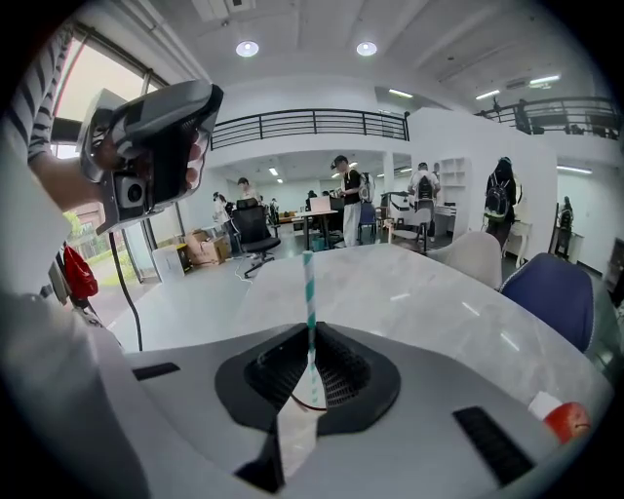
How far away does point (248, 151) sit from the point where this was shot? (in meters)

3.13 m

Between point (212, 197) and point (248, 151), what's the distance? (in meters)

1.52 m

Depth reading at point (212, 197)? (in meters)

3.33 m

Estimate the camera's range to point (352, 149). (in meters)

3.42 m

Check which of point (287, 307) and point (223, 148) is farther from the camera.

Point (223, 148)

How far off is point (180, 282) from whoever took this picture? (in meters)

2.03 m

